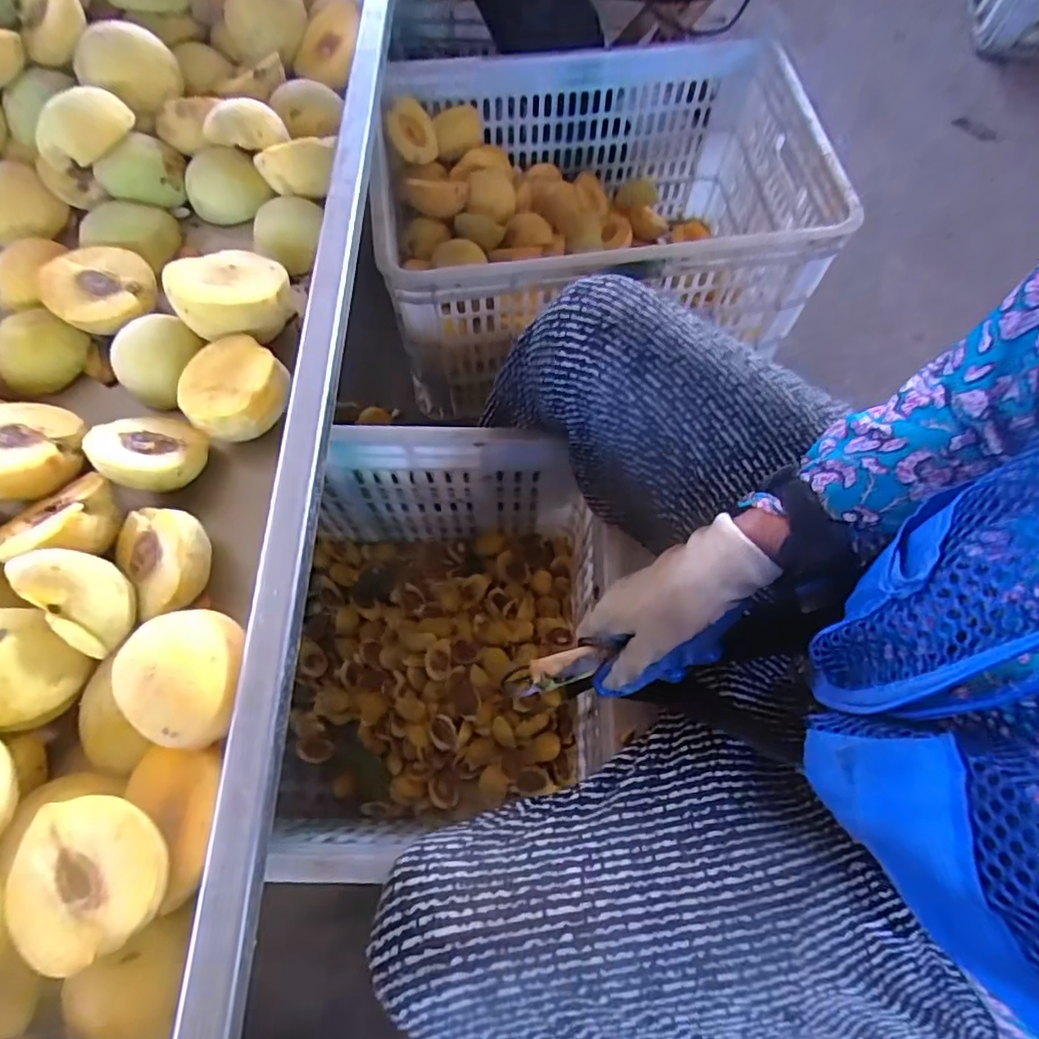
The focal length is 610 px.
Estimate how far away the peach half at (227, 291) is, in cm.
40.4
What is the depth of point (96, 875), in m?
0.260
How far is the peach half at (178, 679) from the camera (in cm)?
30.0
